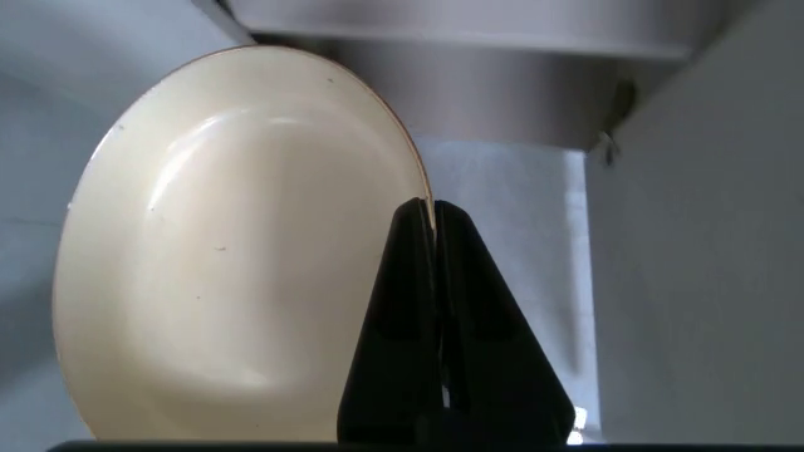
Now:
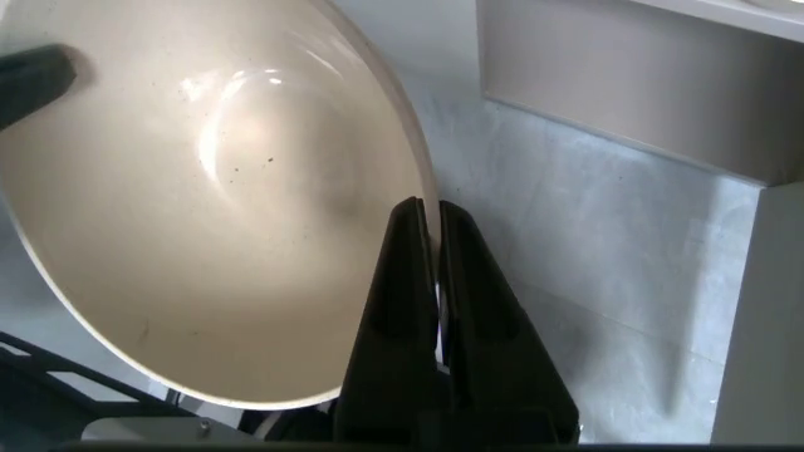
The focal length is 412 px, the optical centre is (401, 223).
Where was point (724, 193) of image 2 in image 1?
[571, 164]
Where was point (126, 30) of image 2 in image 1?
out of view
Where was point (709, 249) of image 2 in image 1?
[574, 216]
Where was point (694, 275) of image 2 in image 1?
[567, 242]
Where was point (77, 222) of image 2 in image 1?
out of view
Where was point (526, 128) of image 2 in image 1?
hidden
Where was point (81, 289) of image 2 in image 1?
out of view
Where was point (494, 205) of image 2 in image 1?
hidden
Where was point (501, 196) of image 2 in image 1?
hidden
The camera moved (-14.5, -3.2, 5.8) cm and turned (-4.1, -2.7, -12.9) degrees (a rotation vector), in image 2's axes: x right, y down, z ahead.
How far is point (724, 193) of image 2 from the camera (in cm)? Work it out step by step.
Same point in image 1: (571, 164)
Lens distortion: small
Without the rotation = (571, 164) rotated by (4.1, 2.7, 12.9) degrees = (608, 175)
Shift in x = 608 - 724 = -116 px
Pixels from centre = 608 - 401 = 207 px
Depth = (focal length * move right - pixels from centre * move ahead) / shift = (412 * (-14.5) - 207 * 5.8) / (-116) = (-5974 - 1200.6) / (-116) = -7174.6 / (-116) = 61.9 cm
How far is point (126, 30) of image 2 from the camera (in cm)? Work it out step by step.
Same point in image 1: out of view, so can't triangulate
Depth by eye: about 14.3 cm
